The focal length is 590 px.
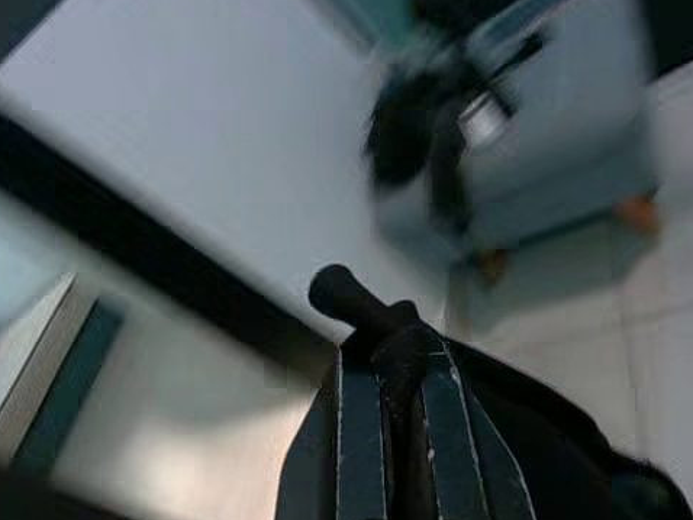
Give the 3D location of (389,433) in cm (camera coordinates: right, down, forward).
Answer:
(0.5, 2.3, 7.7)

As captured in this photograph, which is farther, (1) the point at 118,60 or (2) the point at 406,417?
(1) the point at 118,60

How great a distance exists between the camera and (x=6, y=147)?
29.99 inches

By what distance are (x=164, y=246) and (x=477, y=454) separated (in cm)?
81.3

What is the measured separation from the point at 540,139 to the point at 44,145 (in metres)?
0.721

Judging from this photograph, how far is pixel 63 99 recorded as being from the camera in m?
0.790

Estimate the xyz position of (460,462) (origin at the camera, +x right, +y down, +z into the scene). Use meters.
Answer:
(0.013, 0.024, 0.070)

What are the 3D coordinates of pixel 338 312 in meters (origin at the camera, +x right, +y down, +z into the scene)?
(-0.001, 0.009, 0.103)

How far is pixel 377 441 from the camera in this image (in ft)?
0.247

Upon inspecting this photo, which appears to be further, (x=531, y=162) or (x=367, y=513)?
(x=531, y=162)

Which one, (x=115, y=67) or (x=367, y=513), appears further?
(x=115, y=67)

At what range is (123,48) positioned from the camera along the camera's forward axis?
0.864m

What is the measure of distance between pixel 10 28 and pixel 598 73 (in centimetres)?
85.7

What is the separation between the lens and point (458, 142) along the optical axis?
1.039 metres

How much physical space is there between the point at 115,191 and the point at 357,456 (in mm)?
801

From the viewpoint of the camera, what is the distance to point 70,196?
79.3 centimetres

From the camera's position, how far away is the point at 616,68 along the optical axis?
3.078 ft

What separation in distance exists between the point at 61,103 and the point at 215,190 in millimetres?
237

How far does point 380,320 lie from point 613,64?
3.281 feet

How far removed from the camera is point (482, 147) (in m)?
1.021

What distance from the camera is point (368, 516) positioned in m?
0.068
